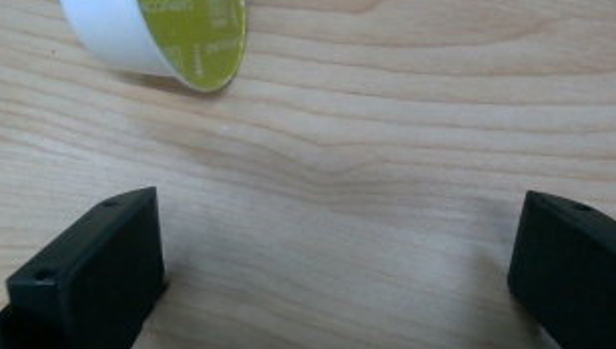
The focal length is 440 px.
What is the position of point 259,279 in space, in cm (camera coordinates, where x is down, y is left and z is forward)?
(2.4, 1.1, 9.9)

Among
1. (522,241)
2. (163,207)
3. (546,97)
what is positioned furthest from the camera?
(546,97)

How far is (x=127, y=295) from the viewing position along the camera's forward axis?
2.80 inches

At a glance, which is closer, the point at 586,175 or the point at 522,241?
the point at 522,241

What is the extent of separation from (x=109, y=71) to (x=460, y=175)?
106mm

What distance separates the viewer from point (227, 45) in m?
0.124

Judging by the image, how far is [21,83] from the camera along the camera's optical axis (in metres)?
0.128

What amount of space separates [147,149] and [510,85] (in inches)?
4.16

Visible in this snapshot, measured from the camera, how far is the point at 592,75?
0.134m

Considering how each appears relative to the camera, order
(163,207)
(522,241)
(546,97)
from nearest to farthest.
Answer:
(522,241), (163,207), (546,97)

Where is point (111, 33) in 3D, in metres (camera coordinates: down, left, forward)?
(-0.033, 0.045, 0.100)

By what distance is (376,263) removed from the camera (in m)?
0.102

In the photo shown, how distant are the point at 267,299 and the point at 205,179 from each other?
0.036 metres

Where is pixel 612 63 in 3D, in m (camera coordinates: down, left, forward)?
(-0.034, -0.092, 0.137)

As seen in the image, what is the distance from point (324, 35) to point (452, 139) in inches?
2.06

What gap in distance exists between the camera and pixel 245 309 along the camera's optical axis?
96mm

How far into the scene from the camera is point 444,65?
0.134 meters

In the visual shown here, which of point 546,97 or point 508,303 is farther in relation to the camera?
point 546,97

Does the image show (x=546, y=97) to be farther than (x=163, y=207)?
Yes

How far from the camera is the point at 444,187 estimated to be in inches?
4.45

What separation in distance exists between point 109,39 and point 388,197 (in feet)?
0.254

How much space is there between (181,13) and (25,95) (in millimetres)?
58

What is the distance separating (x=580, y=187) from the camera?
4.50 inches
